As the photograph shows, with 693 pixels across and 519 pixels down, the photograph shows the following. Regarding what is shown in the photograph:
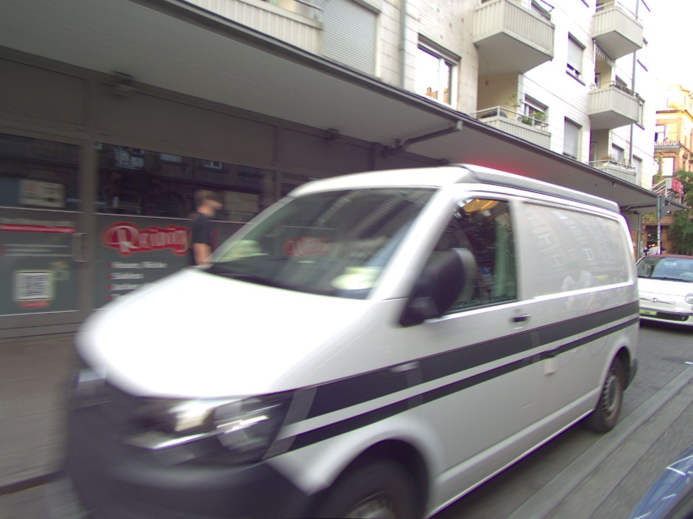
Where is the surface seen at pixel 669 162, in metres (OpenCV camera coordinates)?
(32.54, -9.46, 44.05)

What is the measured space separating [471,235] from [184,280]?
1616 mm

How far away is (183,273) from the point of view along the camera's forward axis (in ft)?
8.33

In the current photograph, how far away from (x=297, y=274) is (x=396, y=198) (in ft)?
2.04

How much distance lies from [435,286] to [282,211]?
45.5 inches

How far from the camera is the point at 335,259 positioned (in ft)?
6.69

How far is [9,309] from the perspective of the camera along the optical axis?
5.07 meters

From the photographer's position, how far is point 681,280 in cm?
881

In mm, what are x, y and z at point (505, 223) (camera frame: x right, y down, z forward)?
(1005, -222, 2740)

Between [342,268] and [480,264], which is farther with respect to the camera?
[480,264]

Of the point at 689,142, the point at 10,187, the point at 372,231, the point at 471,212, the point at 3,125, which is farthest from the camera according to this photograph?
the point at 689,142

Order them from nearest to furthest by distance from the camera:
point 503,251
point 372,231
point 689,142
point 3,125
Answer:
point 372,231
point 503,251
point 3,125
point 689,142

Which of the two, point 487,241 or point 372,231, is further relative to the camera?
point 487,241

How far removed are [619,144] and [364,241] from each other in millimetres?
20913

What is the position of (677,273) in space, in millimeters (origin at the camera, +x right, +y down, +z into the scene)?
(6923, 270, 9180)

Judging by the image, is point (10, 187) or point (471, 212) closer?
point (471, 212)

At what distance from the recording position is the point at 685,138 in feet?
147

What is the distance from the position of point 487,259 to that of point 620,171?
54.7 feet

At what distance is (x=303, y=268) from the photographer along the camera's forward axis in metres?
2.06

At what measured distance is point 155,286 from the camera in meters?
2.43

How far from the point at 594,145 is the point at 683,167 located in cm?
3208

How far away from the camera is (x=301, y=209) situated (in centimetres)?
309

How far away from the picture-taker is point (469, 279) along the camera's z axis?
2666mm
